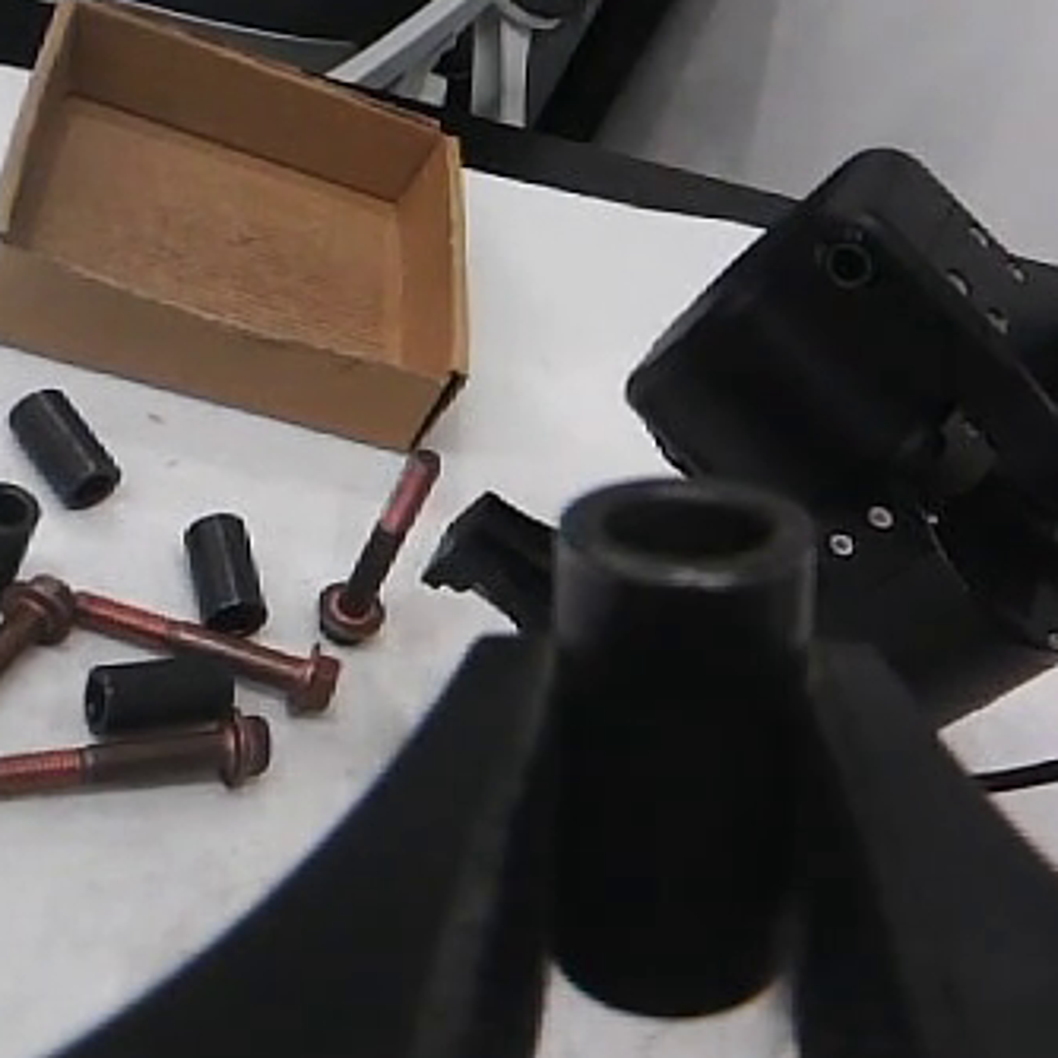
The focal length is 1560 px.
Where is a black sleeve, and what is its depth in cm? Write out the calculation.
Location: (676, 777)
Edge pixels: (656, 1018), (690, 484)
Size in pixels = √((690 − 656)² + (1018 − 484)²) = 535 px
Actual size ≈ 3.7 cm
Distance from the camera = focal length × actual size ÷ size in pixels = 1560 × 3.7 ÷ 535 = 10.8 cm
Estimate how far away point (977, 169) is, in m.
1.262
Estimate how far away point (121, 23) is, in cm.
57.8
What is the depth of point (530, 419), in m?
0.585
